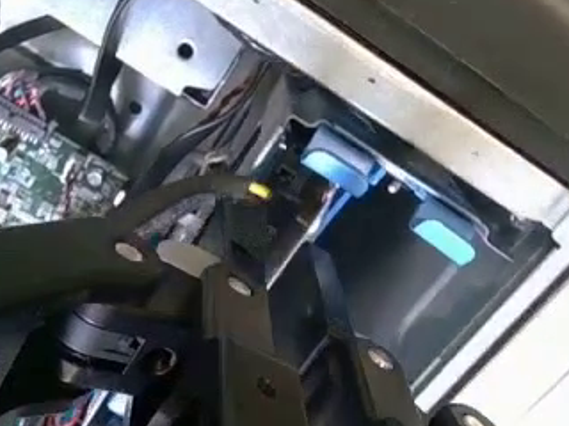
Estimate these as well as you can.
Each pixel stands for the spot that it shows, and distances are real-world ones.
the spot at 8,96 ↔ the spot at 393,116 distance: 198 mm
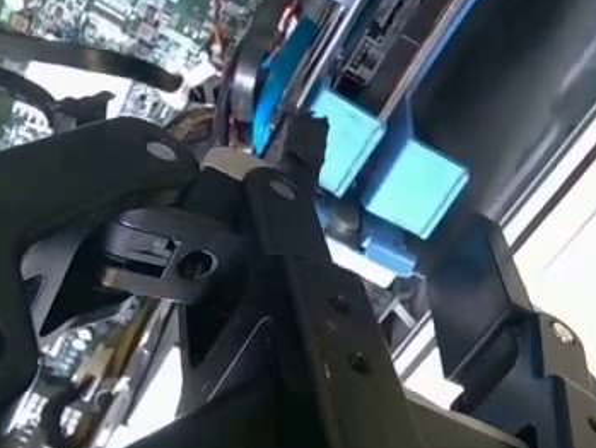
the spot at 209,91 ↔ the spot at 58,221 distance: 185 mm
